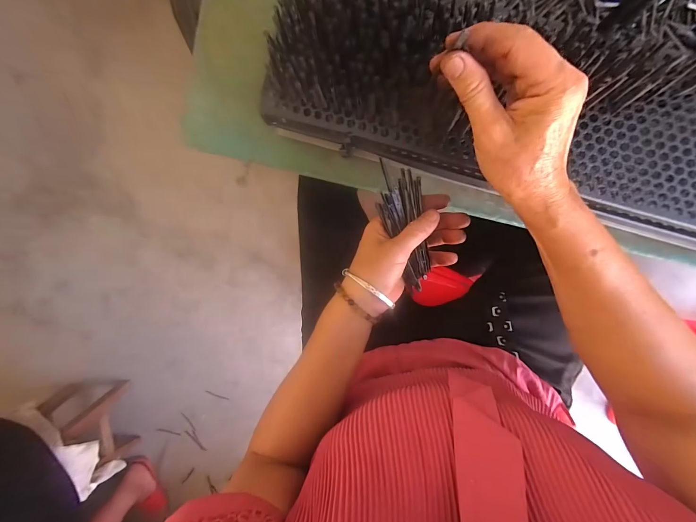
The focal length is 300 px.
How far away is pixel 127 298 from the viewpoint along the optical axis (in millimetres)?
1200

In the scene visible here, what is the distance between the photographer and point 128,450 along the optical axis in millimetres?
1177

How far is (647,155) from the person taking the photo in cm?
27.5

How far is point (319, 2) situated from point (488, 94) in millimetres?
177

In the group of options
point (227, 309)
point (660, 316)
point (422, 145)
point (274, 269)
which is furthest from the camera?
point (227, 309)

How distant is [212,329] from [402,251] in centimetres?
107.0

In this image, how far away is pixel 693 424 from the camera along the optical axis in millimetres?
206

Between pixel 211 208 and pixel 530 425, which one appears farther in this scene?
pixel 211 208

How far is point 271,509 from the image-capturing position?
0.22 metres

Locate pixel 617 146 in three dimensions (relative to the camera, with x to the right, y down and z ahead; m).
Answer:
(0.252, -0.107, 0.278)

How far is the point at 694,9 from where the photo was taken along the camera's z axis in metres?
0.32

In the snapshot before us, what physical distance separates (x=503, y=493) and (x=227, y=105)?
485 millimetres

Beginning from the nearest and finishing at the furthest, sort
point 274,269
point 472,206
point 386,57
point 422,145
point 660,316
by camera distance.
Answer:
point 660,316
point 386,57
point 422,145
point 472,206
point 274,269

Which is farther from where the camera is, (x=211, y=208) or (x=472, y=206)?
(x=211, y=208)

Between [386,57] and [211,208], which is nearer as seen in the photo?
[386,57]

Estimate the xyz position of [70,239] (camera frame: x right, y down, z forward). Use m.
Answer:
(-0.999, -0.077, 1.068)

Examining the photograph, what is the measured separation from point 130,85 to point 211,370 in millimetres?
1203

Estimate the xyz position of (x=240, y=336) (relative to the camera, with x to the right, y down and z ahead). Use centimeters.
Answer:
(-39.4, 27.6, 108.8)

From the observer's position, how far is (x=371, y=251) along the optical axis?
287 mm

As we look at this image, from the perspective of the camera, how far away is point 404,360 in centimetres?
38.0

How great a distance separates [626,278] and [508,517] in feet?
0.60

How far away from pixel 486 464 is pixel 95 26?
163.5 cm

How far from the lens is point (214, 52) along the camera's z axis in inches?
14.97
